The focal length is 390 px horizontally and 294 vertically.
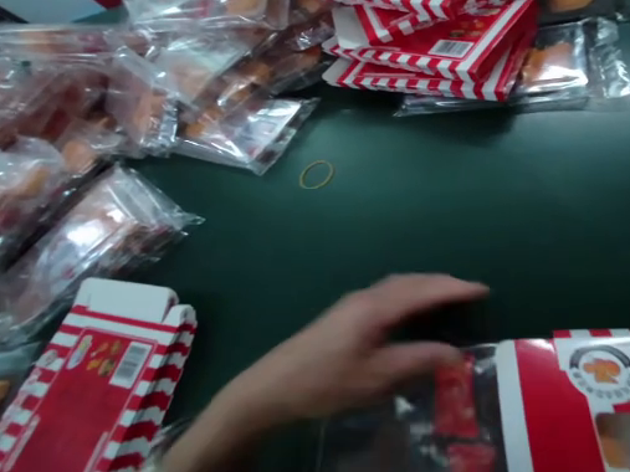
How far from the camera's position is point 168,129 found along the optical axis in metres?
0.564

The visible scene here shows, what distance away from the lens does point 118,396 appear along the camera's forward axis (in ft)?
1.484

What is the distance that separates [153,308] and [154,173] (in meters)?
0.269

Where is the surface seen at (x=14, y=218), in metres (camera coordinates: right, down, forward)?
(-0.354, -0.042, 0.603)

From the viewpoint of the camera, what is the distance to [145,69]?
1.924ft

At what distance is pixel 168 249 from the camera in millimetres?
534

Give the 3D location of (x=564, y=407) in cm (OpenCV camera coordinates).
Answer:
(14.4, 13.1, 23.7)

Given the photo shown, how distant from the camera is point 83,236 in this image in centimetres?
57.7

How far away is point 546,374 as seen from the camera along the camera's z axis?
0.818ft

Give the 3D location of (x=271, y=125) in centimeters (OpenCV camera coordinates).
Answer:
(-5.7, -18.4, 50.0)

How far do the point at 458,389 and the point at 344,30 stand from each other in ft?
1.513

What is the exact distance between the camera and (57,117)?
2.345ft

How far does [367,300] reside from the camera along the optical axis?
267mm

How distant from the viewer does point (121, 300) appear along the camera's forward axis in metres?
0.495

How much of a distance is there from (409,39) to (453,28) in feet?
0.170
